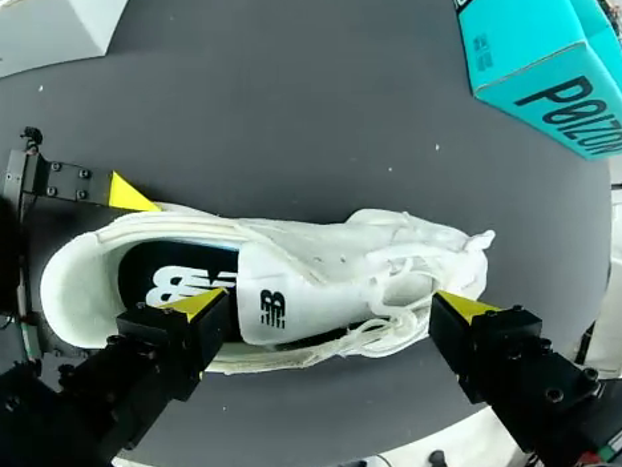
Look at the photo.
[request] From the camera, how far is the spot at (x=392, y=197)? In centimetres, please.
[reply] about 23.1 cm
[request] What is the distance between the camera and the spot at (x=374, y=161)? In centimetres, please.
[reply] about 22.4 cm
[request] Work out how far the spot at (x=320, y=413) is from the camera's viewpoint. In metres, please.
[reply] about 0.229 m
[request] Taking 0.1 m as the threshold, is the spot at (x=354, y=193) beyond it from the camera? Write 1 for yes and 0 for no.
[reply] 1
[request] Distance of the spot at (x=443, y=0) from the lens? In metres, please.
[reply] about 0.237 m
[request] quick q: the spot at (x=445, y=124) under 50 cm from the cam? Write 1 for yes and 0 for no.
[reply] 1
